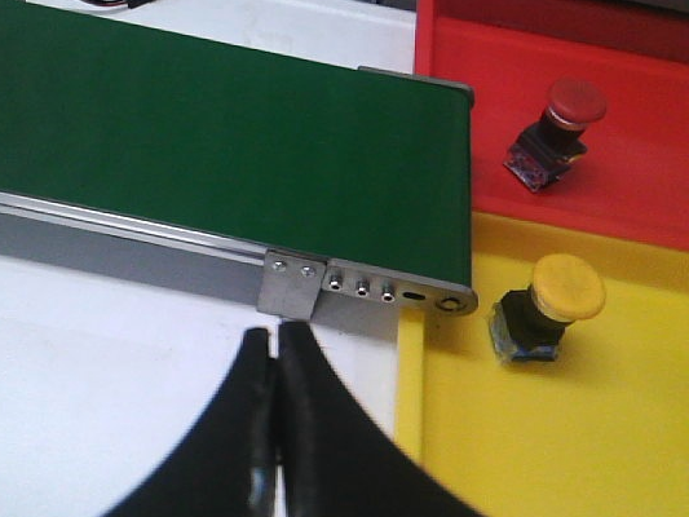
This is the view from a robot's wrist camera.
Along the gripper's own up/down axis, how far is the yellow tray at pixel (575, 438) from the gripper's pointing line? Down: 17.9 cm.
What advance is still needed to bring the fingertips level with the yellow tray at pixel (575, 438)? 19.2 cm.
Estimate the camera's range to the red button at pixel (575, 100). 41.0 cm.
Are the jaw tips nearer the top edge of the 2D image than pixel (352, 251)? No.
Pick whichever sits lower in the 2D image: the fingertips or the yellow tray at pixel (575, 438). The yellow tray at pixel (575, 438).
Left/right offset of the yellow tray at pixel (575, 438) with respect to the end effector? Right: 16.5 cm.
